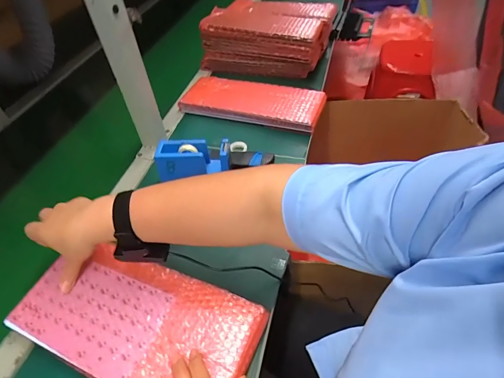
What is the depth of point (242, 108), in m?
0.74
